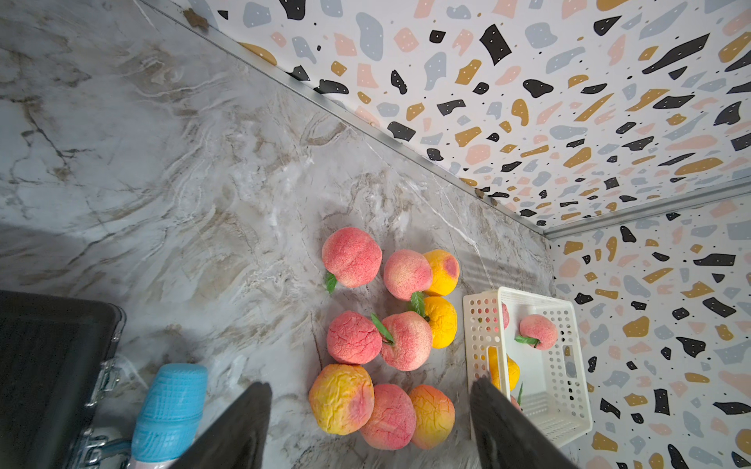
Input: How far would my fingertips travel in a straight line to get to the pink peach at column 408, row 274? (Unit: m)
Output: Something like 0.27 m.
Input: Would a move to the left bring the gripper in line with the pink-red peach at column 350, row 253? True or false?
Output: true
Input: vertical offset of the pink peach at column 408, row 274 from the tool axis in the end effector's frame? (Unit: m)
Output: For the arm to point straight at the pink peach at column 408, row 274, its up/down shift in the gripper's frame is 0.11 m down.
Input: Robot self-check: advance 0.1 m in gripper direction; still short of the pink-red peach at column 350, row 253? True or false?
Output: true
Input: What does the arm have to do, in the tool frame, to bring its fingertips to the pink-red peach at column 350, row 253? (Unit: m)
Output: Move 0.02 m left, 0.06 m down and 0.21 m forward.
